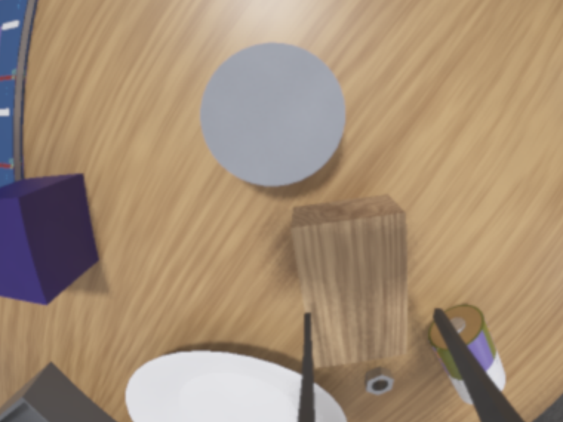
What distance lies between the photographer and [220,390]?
0.188m

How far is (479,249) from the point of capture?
15.5cm

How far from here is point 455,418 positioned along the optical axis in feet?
0.640

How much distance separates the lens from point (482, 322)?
140 millimetres

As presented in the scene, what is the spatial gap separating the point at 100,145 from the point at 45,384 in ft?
0.625

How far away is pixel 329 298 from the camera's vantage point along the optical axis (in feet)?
0.441

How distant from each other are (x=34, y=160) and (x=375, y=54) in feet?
0.630

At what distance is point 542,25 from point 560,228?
0.118 meters

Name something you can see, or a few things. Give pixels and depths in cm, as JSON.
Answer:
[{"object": "cylinder", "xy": [273, 114], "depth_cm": 11.3}, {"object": "nut", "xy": [381, 384], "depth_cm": 18.1}, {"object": "plate", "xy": [228, 415], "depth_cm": 19.6}, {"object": "battery", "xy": [476, 339], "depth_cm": 13.5}, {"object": "block", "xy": [353, 277], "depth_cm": 13.1}]

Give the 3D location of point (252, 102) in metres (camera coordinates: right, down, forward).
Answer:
(-0.010, -0.038, 0.112)

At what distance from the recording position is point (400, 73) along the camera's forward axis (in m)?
0.133

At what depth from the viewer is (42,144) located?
15.3 cm

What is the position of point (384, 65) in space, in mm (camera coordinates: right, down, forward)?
(45, -65, 133)

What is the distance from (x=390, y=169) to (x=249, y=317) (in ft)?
0.351

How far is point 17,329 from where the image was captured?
198mm
